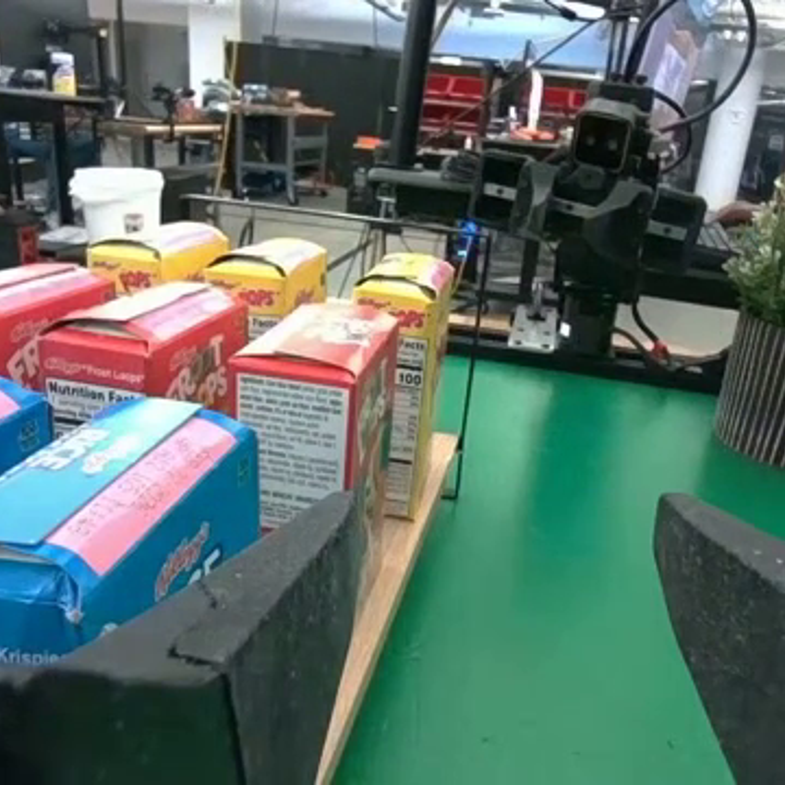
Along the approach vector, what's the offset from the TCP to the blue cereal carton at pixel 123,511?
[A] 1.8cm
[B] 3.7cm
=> [A] 1.8cm
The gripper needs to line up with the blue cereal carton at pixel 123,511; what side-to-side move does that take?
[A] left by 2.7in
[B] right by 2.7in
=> [A] left by 2.7in
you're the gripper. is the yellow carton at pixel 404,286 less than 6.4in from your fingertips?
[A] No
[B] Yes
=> [A] No
